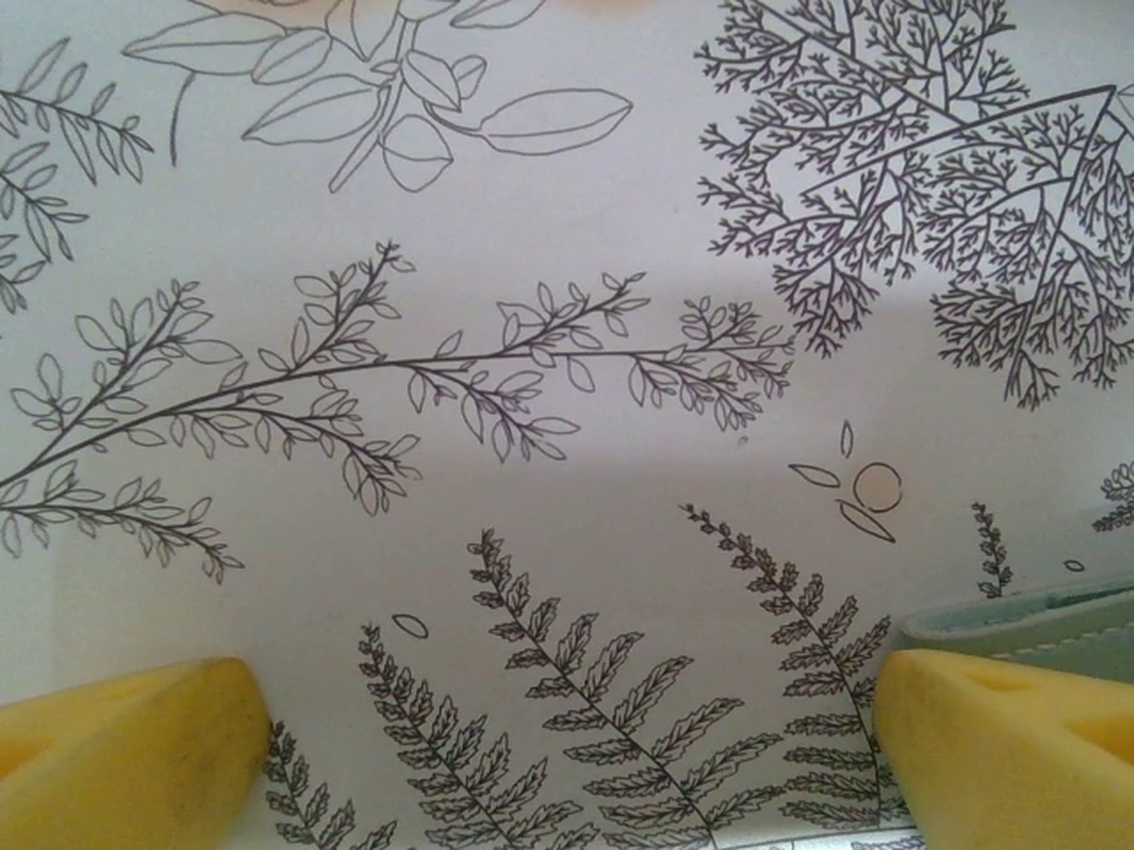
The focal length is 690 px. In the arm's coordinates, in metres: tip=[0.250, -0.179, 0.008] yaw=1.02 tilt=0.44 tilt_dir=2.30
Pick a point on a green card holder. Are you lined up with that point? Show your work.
Green card holder: at (1072, 627)
Spot straight below the gripper: (584, 673)
Error right in the image ≈ 0.065 m
Error up in the image ≈ 0.007 m
Image right, in the arm's axes = (cos(yaw), sin(yaw)) = (cos(1.02), sin(1.02)) = (0.523, 0.852)
Image up, in the arm's axes = (-sin(yaw), cos(yaw)) = (-0.852, 0.523)
Move = error right · image right + error up · image up = 0.065 · (0.523, 0.852) + 0.007 · (-0.852, 0.523) = (0.028, 0.059) m
Target = tip + move = (0.250, -0.179) + (0.028, 0.059) = (0.278, -0.120) m
Length of the move = √(0.028² + 0.059²) = 0.065 m
Lined up (within 0.02 m)? 0.065 ≥ 0.02, so no
